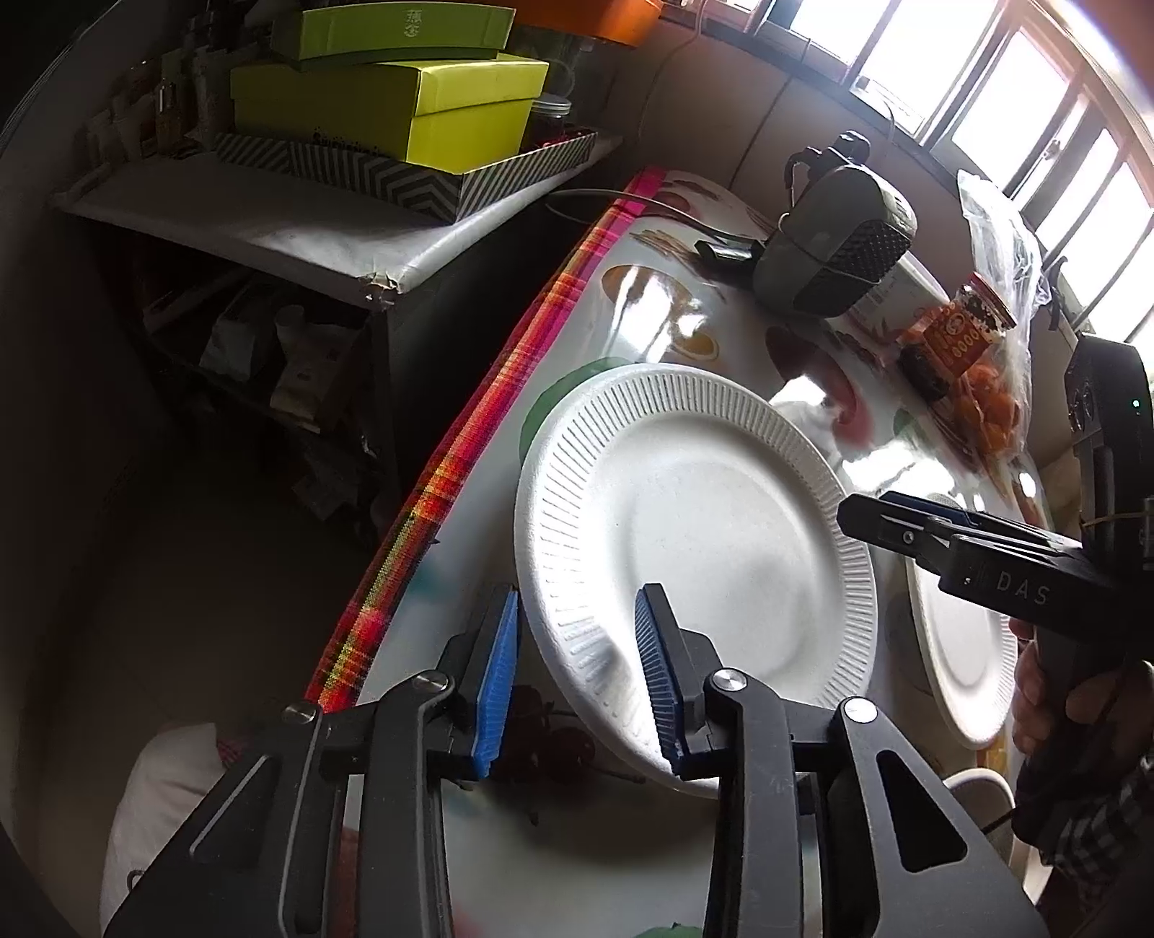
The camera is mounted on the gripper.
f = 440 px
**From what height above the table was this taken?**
roughly 5.5in

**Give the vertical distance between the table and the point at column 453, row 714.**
roughly 2.0in

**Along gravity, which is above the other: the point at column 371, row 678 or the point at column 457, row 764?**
the point at column 457, row 764

